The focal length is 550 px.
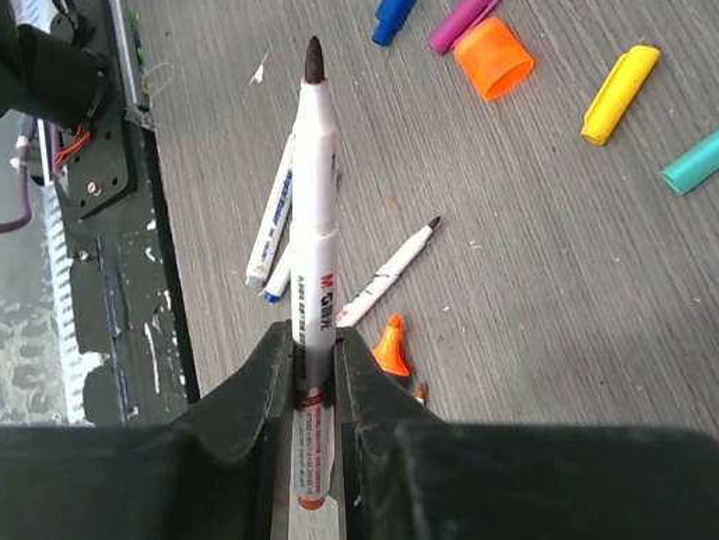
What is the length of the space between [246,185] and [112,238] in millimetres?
133

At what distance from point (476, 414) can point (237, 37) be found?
0.28 metres

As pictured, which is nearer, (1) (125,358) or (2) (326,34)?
(2) (326,34)

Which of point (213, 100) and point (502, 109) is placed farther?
point (213, 100)

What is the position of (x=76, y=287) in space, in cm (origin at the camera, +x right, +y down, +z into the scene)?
(-22.3, 1.4, 41.7)

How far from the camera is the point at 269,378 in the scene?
0.331 ft

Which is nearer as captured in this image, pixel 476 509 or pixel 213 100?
pixel 476 509

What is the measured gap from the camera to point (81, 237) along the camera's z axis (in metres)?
0.42

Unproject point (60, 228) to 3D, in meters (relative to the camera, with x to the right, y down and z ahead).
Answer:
(-0.247, -0.034, 0.437)

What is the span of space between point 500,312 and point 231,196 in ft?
0.61

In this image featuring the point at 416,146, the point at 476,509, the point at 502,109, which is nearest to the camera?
the point at 476,509

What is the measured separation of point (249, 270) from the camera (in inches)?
12.76

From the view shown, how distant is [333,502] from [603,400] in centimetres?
14.5

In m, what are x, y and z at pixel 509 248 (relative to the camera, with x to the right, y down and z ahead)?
(0.070, -0.010, 0.262)

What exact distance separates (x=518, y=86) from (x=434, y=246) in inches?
3.42

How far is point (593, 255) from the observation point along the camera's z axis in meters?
0.24

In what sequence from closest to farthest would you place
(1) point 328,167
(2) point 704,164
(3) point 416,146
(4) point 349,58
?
1. (1) point 328,167
2. (2) point 704,164
3. (3) point 416,146
4. (4) point 349,58

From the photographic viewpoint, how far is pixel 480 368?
0.26m

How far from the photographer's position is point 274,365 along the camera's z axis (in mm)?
108

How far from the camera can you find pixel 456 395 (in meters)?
0.27

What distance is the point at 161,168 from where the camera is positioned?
389 millimetres

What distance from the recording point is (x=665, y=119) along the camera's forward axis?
23.7 centimetres

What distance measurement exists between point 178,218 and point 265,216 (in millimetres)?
85
